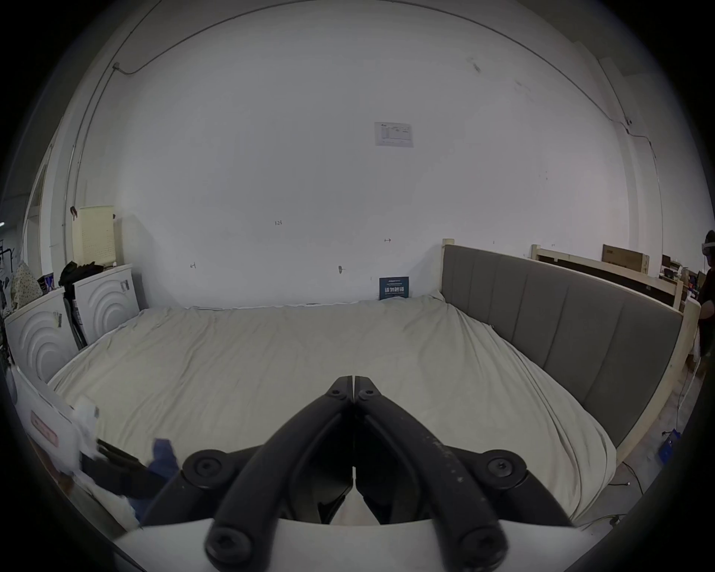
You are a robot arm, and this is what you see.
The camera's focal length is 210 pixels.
**Question:** Would the surface at (452, 387) be farther from the viewpoint than the surface at (407, 453)?
**Answer:** yes

**Question:** Please determine how far apart the surface at (252, 202) and the surface at (345, 199) are. Round it.
**Answer:** 54 centimetres

**Question:** Which is at a greater distance from the camera, the surface at (302, 358) or the surface at (493, 159)?
**Answer:** the surface at (493, 159)

**Question:** Going by depth from the camera, is the surface at (265, 336) the nearer one relative to the surface at (252, 202)?
**Answer:** yes

**Question:** Please report the distance between the lens and the surface at (345, 199). Round it.
**Answer:** 110 centimetres

**Question:** Between the surface at (493, 159) and the surface at (265, 336), how far is it? Round it.
**Answer:** 168 centimetres

